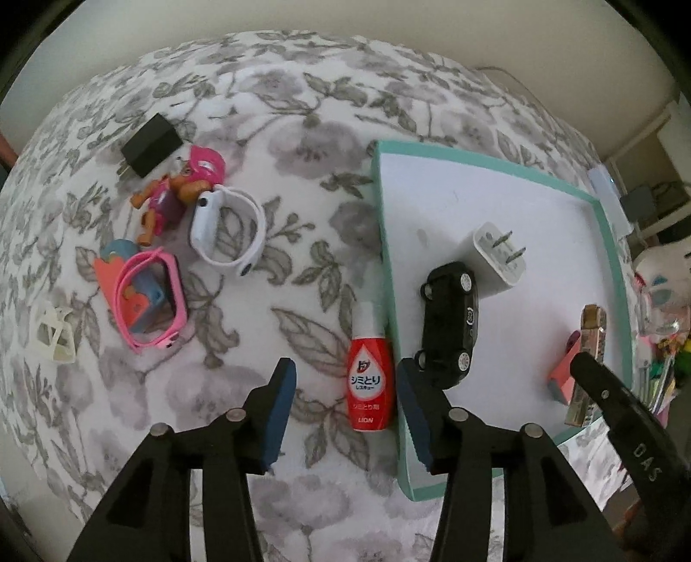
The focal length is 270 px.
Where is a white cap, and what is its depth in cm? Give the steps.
Position in the image: (368, 324)
Endpoints: (352, 320), (381, 318)
Span in the image = √((381 − 352)² + (320 − 318)²) = 29 px
Actual span ≈ 1.7 cm
Depth = focal length × actual span ÷ span in the image = 270 × 1.7 ÷ 29 = 15.8 cm
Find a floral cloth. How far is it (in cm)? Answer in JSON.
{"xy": [293, 108], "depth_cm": 19.6}
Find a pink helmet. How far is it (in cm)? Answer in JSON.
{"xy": [207, 164], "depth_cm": 14.3}
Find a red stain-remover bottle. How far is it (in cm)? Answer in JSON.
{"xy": [370, 363], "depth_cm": 14.0}
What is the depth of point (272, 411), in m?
0.08
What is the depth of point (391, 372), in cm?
14.2
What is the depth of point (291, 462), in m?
0.14
